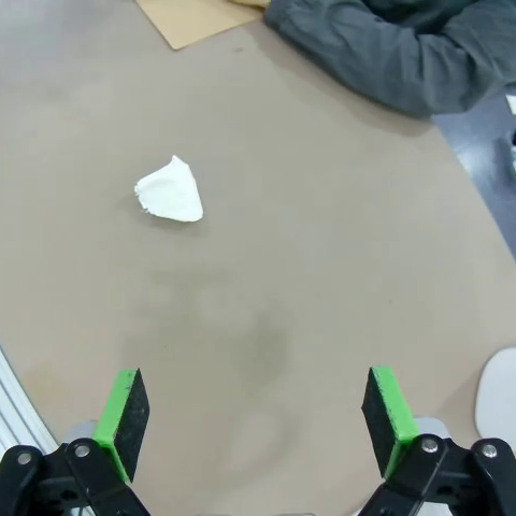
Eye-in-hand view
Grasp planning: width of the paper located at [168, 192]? 5.7 centimeters
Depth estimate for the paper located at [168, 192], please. 36.6 centimeters
